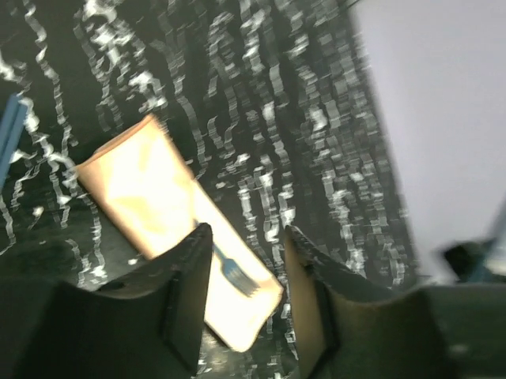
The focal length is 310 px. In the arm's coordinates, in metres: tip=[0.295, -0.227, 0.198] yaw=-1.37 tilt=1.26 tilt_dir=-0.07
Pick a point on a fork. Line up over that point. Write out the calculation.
Fork: pixel (236, 276)
Spot straight below the gripper: (119, 255)
Gap right in the picture ~ 0.125 m
Gap up in the picture ~ -0.015 m
Picture right, in the arm's axes = (cos(yaw), sin(yaw)) = (cos(-1.37), sin(-1.37)) = (0.199, -0.980)
Picture up, in the arm's axes = (-sin(yaw), cos(yaw)) = (0.980, 0.199)
Move = gap right * picture right + gap up * picture up = 0.125 * (0.199, -0.980) + (-0.015) * (0.980, 0.199) = (0.010, -0.125) m
Goal = tip + move = (0.295, -0.227) + (0.010, -0.125) = (0.305, -0.352) m
Distance to move = sqrt(0.010**2 + (-0.125)**2) = 0.125 m
Lined up already (within 0.02 m)? 0.125 >= 0.02, so no
